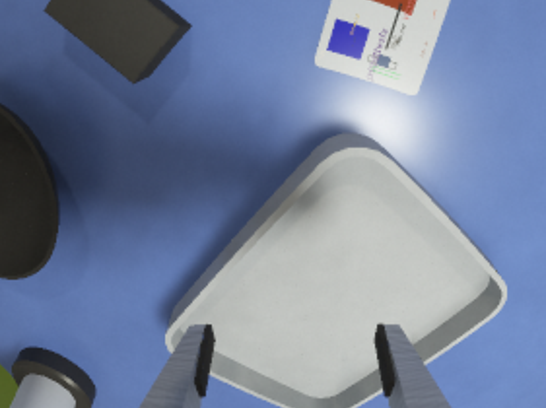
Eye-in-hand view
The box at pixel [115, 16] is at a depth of 13.9cm.
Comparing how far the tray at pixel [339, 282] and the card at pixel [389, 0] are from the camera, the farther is the tray.
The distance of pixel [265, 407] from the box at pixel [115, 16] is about 31.7cm.
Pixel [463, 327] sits 22.5cm from the camera.
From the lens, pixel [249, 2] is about 15.8cm away.
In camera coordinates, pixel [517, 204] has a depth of 19.9cm.
